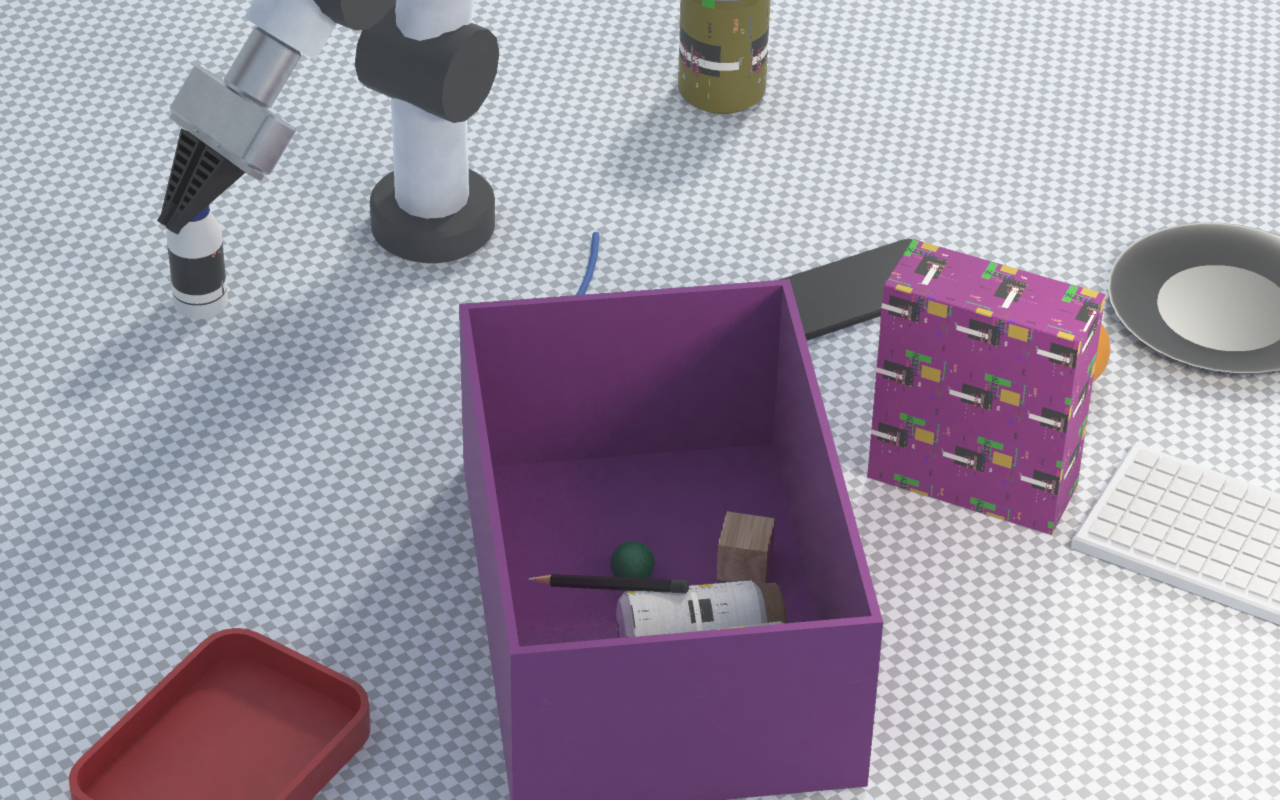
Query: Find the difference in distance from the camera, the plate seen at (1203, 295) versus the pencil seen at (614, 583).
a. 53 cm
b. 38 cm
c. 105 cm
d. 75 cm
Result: b
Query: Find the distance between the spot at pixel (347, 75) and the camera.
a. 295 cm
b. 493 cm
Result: a
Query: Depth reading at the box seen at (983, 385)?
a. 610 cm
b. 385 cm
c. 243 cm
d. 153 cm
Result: c
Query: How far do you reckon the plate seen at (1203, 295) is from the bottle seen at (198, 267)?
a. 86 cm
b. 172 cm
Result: a
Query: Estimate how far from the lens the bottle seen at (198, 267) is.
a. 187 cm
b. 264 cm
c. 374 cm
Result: b
